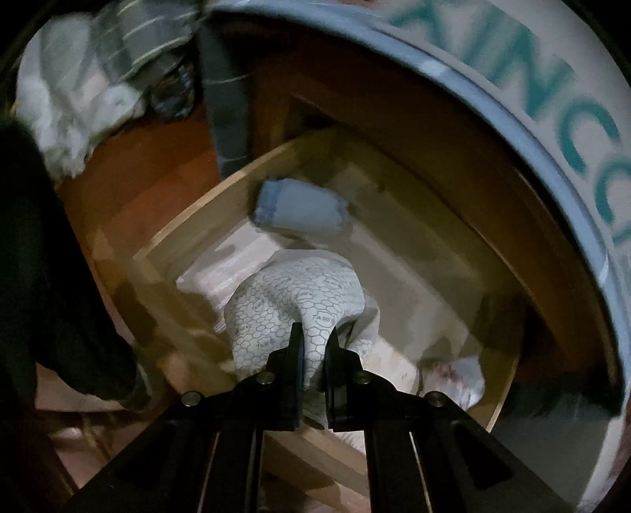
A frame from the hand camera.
Could you estimate how far the point at (435, 385) is from the camera (inches)?
=> roughly 8.2 inches
Could you estimate how far the point at (245, 214) is from the camera (inches)?
=> roughly 11.0 inches
Could you estimate how far the point at (486, 373) is from the camera (inches)?
=> roughly 8.3 inches
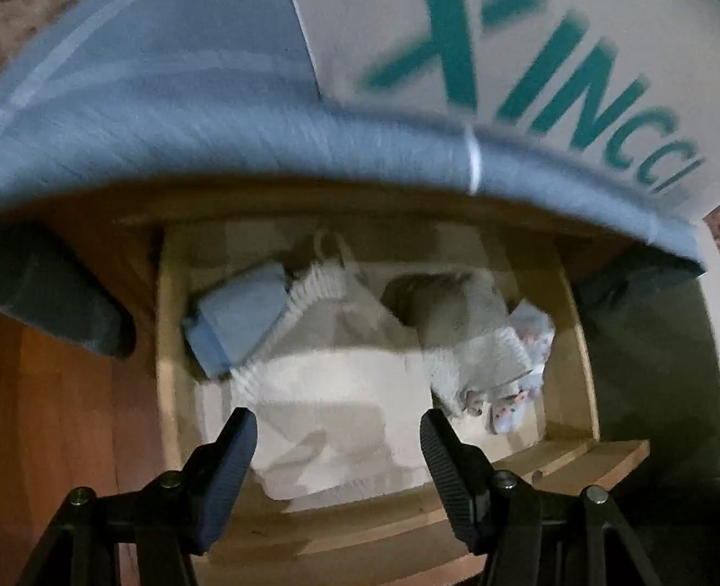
Could you estimate how far the point at (328, 565) is from the camera (inches)?
=> roughly 5.9 inches
Could you estimate how far the point at (440, 169) is from the camera (inches)?
=> roughly 3.0 inches
Could you estimate how far the point at (404, 412) is from the camera (inches)?
=> roughly 10.6 inches
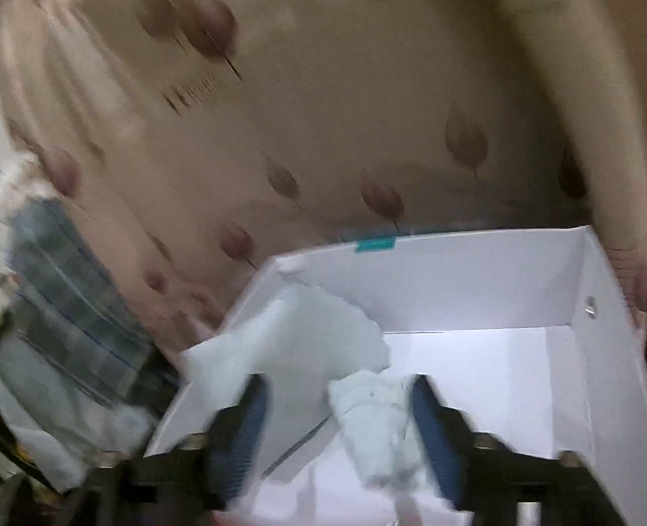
Could you estimate how far the point at (497, 352) is from the camera (inches)?
=> roughly 9.7 inches
Could you estimate how far the point at (307, 229) is from the camera (inches)?
=> roughly 21.4 inches
Could you estimate how far the point at (507, 300) is from the camera (inches)?
=> roughly 9.6 inches
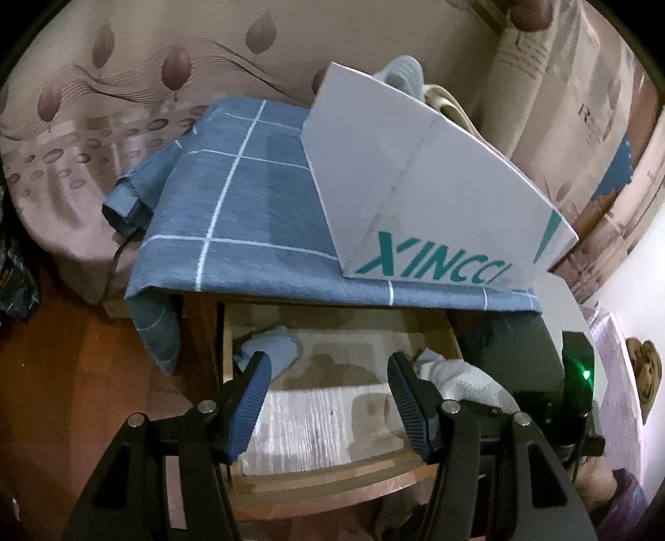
Could you estimate how far the point at (309, 97) is from the camera (inches)?
=> roughly 16.0 inches
Could you estimate how far the point at (199, 192) is from the camera (inches)?
=> roughly 7.0 inches
Could you estimate how far the point at (231, 224) is from the camera (inches)?
=> roughly 6.8 inches
